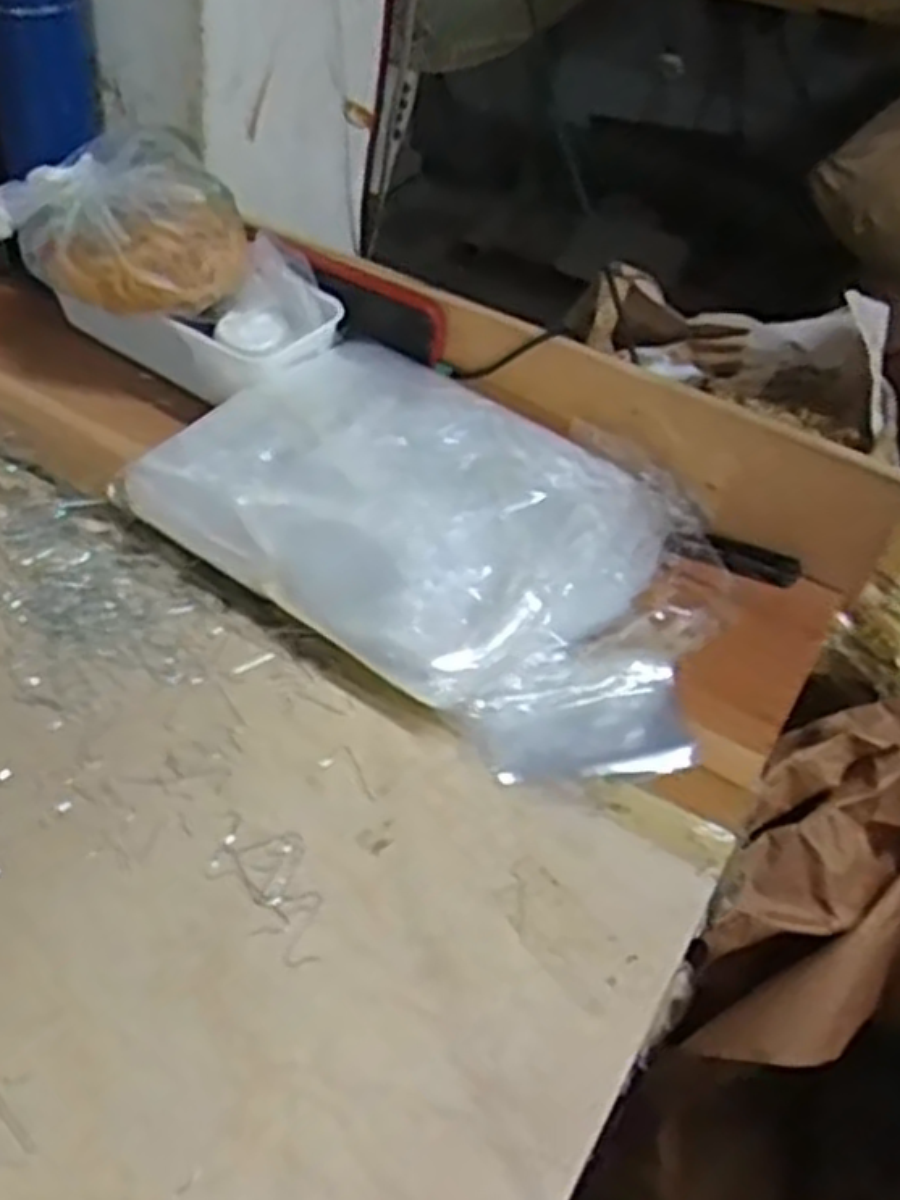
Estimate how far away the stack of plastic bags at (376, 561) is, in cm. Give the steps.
Edge pixels: (208, 415), (690, 763)
Actual size ≈ 33.7 cm
Size in pixels = √((690 − 208)² + (763 − 415)²) = 594 px
Focal length ≈ 1100 px
Depth = focal length × actual size / size in pixels = 1100 × 33.7 / 594 = 62.4 cm
